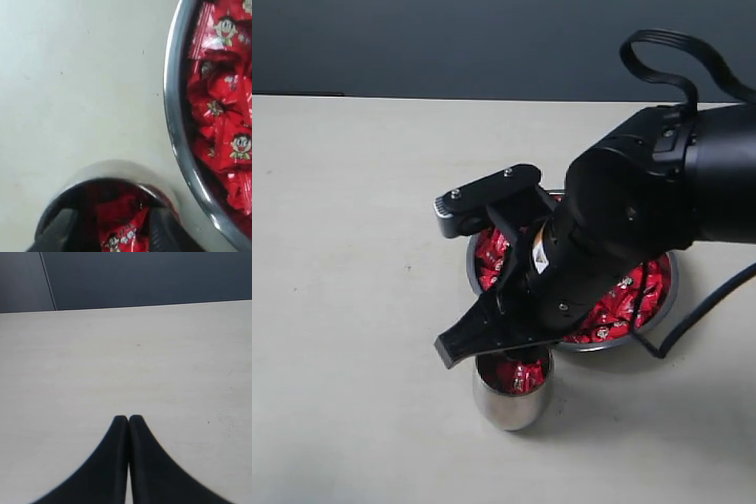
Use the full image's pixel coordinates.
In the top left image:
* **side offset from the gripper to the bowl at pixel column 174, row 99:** right by 1.3 inches
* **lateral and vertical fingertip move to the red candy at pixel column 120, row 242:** right by 0.1 inches, then down by 1.7 inches
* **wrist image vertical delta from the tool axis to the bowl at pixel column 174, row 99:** up by 1.3 inches
